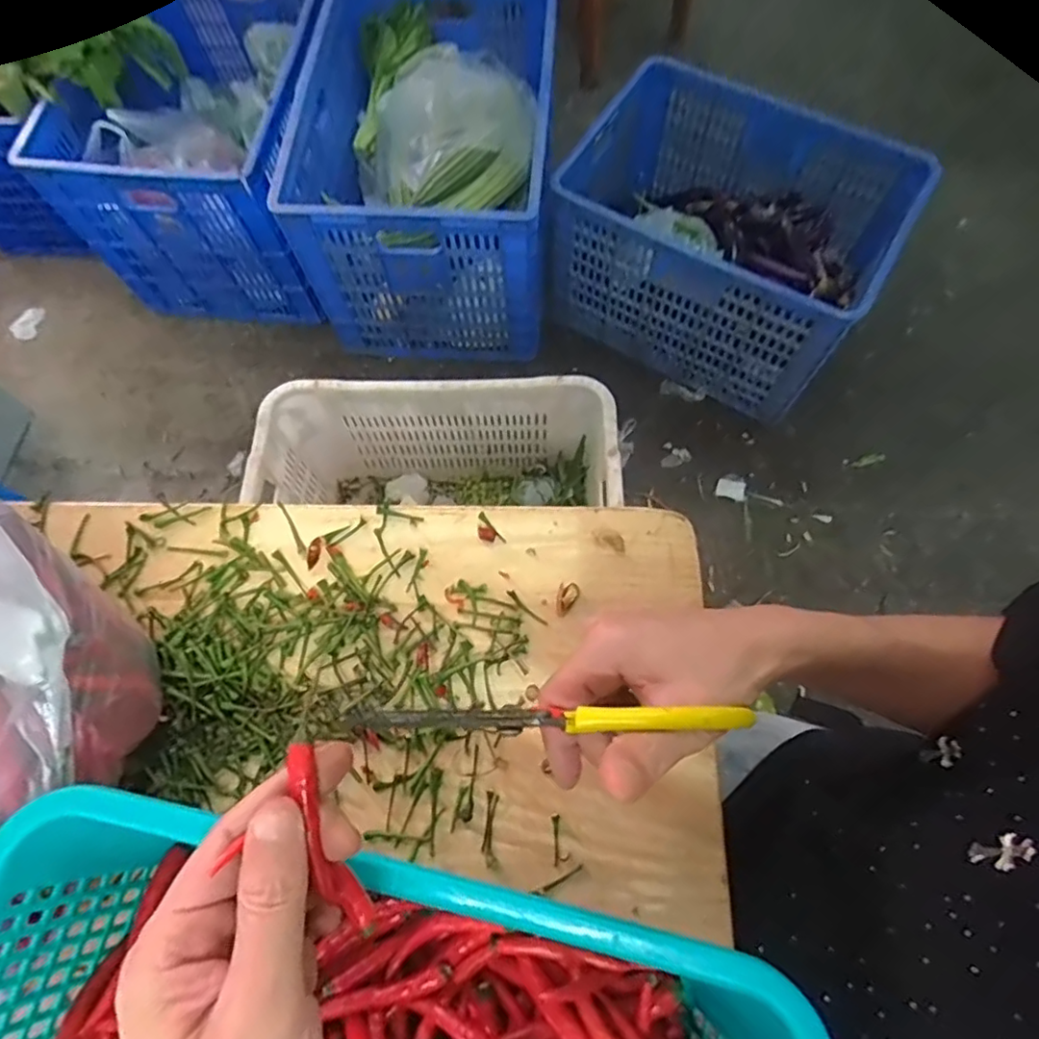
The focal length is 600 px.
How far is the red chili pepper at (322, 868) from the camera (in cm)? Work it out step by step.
Edges: (291, 743), (362, 932)
Actual span ~ 7.7 cm
Span in the image = sqrt((362 - 291)**2 + (932 - 743)**2) = 202 px
Distance = focal length * actual span / span in the image = 600 * 7.7 / 202 = 22.9 cm
